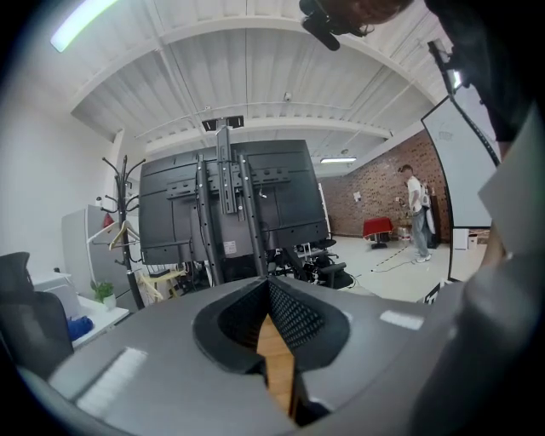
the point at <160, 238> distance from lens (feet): 1.9
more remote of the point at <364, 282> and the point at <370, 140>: point at <370, 140>
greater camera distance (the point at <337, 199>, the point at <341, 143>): point at <337, 199>
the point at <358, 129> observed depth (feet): 6.4
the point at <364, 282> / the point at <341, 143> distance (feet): 9.6
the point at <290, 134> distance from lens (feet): 7.3
